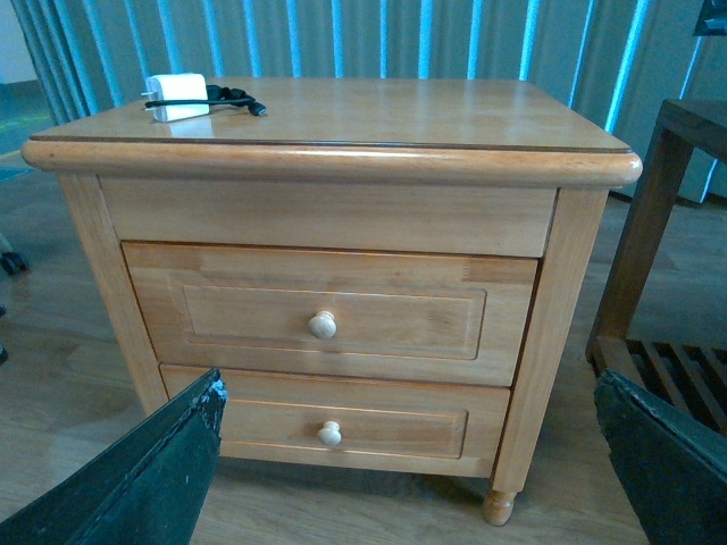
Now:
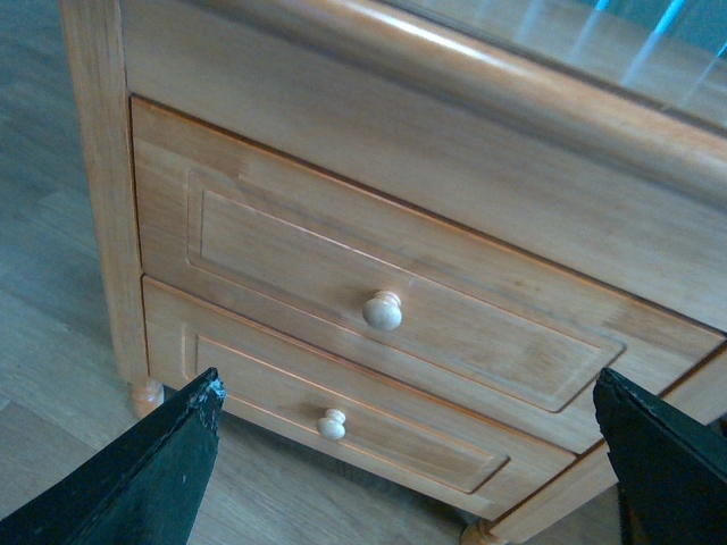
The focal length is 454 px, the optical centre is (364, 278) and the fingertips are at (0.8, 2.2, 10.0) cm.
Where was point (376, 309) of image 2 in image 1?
[316, 324]
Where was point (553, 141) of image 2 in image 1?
[368, 181]
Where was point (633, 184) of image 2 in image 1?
[423, 189]
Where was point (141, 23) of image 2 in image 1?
[116, 198]
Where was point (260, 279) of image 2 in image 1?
[238, 335]
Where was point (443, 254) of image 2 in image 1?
[344, 272]
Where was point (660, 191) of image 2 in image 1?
[440, 187]
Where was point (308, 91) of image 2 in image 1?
[223, 202]
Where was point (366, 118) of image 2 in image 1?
[261, 206]
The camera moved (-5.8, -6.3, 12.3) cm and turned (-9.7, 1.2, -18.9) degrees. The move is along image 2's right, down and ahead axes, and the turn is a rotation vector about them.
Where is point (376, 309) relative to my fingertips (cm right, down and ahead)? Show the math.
Match in image 1: (316, 324)
Lens distortion: small
With the camera's turn undone = (316, 324) rotated by (9.7, -1.2, 18.9) degrees = (307, 229)
Parallax in y = 229 − 309 = -80 px
Pixels from centre = 229 − 278 = -49 px
Depth = (focal length × move down − pixels from centre × move ahead) / parallax = (454 × (-6.3) − (-49) × 12.3) / (-80) = (-2860.2 − (-602.7)) / (-80) = -2257.5 / (-80) = 28.2 cm
Right of the camera = (x − centre x) × depth / focal length = (376 − 364) × 28.2 / 454 = 0.7 cm
Down from the camera = (y − centre y) × depth / focal length = (309 − 278) × 28.2 / 454 = 1.9 cm
From the fingertips = (right, down, depth) − fingertips = (0.7, 1.9, 28.2) − (0.8, 2.2, 10.0) = (-0.1, -0.3, 18.2) cm
Between the fingers? no
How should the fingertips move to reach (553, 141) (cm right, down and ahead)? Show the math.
Match in image 1: (368, 181)
Lens distortion: small
With the camera's turn undone = (368, 181) rotated by (9.7, -1.2, 18.9) degrees = (404, 104)
Parallax in x = 404 − 553 = -149 px
Pixels from centre = 404 − 364 = 40 px
Depth = (focal length × move right − pixels from centre × move ahead) / parallax = (454 × (-5.8) − 40 × 12.3) / (-149) = (-2633.2 − 492) / (-149) = -3125.2 / (-149) = 21.0 cm
Right of the camera = (x − centre x) × depth / focal length = (553 − 364) × 21.0 / 454 = 8.7 cm
Down from the camera = (y − centre y) × depth / focal length = (141 − 278) × 21.0 / 454 = -6.3 cm
From the fingertips = (right, down, depth) − fingertips = (8.7, -6.3, 21.0) − (0.8, 2.2, 10.0) = (7.9, -8.5, 11.0) cm
Between the fingers? no
